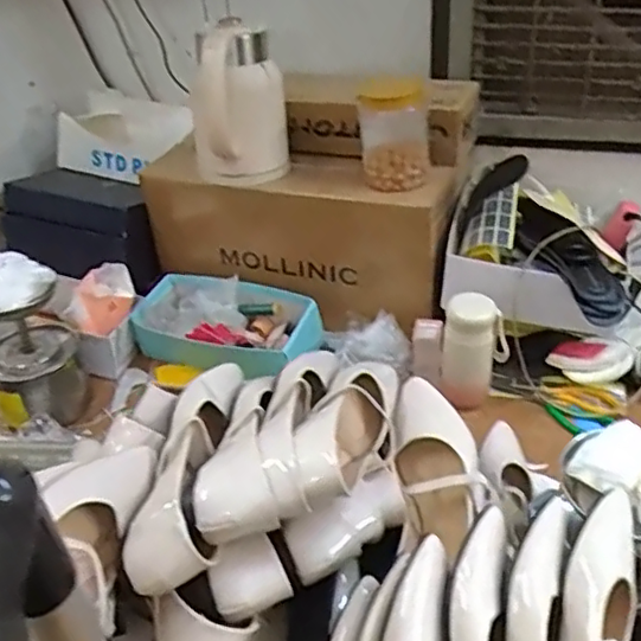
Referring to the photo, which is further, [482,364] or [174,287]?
[174,287]

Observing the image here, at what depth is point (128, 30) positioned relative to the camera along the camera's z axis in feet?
3.755

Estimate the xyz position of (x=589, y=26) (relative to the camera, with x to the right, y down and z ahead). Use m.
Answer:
(0.403, -0.441, 1.015)

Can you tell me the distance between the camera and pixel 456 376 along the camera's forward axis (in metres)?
1.014

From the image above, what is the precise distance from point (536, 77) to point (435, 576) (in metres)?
0.824

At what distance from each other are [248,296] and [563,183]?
22.64 inches

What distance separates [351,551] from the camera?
62.5 centimetres

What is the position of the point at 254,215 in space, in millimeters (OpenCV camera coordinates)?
(-134, -213, 1397)

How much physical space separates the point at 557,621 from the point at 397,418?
0.281 metres

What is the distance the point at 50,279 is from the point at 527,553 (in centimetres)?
78.6

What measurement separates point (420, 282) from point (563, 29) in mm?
518

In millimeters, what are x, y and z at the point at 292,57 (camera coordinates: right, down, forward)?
(-51, -478, 1246)

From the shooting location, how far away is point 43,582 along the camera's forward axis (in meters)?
0.363

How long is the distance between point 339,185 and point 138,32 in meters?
0.427

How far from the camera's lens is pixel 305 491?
1.871ft

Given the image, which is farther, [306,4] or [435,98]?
[306,4]

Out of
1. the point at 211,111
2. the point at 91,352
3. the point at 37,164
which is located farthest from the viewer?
the point at 37,164

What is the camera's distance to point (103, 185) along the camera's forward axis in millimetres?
1300

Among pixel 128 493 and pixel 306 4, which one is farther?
pixel 306 4

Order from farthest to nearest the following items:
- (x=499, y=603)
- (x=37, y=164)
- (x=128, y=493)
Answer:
(x=37, y=164) → (x=128, y=493) → (x=499, y=603)

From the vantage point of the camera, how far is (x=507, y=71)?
108.4 cm

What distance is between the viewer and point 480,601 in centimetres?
53.2

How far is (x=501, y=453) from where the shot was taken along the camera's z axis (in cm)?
81.2
